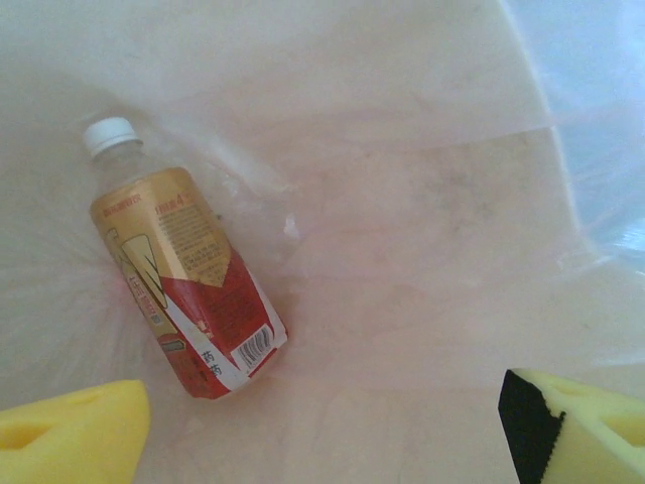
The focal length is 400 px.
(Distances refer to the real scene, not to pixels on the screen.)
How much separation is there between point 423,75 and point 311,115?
12.3 centimetres

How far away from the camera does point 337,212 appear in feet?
1.14

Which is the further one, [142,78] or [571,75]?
[571,75]

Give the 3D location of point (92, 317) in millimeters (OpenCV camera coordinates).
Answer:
(-159, 52, 277)

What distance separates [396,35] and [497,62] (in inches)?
4.24

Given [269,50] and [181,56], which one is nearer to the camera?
[181,56]

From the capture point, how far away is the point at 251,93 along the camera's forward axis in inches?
12.49

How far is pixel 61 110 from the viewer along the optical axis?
0.27 meters

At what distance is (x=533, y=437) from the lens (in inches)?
3.13

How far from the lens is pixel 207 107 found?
0.30m

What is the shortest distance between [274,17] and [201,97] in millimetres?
92

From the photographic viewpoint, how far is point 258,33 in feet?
1.04

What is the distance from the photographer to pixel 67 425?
0.229 feet

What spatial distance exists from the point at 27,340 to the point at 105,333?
47mm

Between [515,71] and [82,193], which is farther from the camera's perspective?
[515,71]

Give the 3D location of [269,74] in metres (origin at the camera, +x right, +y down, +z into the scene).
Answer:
(-0.039, -0.138, 0.322)

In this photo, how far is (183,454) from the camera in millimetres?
300

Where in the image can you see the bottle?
(182, 273)
